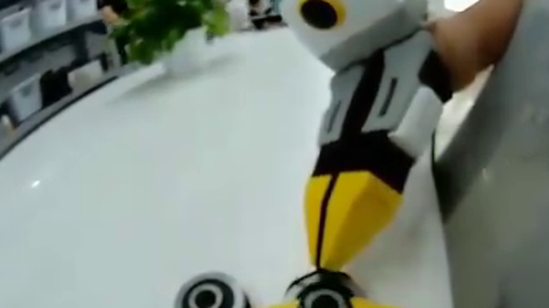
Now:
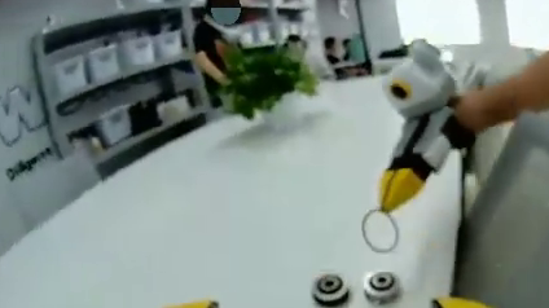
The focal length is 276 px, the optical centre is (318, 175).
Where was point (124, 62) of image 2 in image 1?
[36, 27]
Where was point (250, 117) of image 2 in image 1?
[149, 61]
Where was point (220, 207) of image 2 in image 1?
[89, 171]
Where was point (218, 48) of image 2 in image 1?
out of view
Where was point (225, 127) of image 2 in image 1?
[128, 80]
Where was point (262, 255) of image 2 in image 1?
[119, 241]
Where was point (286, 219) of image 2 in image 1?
[162, 179]
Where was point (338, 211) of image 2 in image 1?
[238, 162]
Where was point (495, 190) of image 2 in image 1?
[498, 118]
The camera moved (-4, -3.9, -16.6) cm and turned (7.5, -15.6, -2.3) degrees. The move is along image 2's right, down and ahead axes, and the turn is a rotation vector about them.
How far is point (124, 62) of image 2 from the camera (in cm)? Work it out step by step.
In image 1: (36, 27)
Lens distortion: too large to triangulate
Depth by eye ≈ 166.2 cm
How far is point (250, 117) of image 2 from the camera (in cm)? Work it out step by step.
In image 1: (149, 61)
Lens distortion: too large to triangulate
Depth by eye ≈ 93.1 cm
